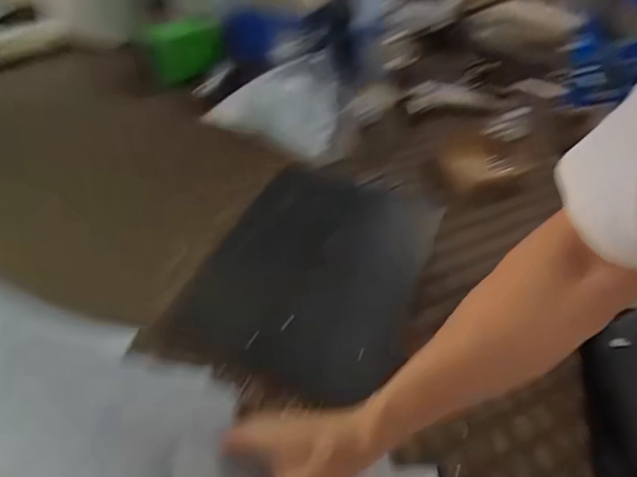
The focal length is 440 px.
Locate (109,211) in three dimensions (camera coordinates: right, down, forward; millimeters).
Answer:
(-389, -51, 823)

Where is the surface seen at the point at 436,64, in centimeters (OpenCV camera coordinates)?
(30.9, -45.4, 115.7)

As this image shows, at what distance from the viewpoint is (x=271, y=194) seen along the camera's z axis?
0.798 m

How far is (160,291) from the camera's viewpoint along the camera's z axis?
3.169 ft

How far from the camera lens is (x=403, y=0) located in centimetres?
136.1

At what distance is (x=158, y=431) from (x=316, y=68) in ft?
2.277

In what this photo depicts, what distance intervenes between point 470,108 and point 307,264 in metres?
0.528

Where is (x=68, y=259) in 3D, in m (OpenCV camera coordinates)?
(-0.507, 0.042, 0.897)

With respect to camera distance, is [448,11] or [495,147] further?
[448,11]

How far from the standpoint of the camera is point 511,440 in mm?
487

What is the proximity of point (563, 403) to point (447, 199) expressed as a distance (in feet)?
1.235

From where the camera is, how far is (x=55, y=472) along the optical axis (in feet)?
1.139

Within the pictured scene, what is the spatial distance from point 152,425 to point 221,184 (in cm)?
48.7

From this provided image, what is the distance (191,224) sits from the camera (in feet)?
2.819

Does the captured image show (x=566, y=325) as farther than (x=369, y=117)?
No

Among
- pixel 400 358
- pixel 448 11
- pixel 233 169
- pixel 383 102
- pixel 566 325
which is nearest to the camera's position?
pixel 566 325

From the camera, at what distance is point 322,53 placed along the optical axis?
85.2cm

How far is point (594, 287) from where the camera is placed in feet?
1.088

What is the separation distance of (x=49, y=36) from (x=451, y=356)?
1.208 meters

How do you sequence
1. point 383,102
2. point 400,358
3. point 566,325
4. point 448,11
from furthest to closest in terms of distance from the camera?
point 448,11
point 383,102
point 400,358
point 566,325

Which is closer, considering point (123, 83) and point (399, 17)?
point (123, 83)

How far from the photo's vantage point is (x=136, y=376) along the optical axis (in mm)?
464

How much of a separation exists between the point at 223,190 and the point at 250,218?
0.070 metres
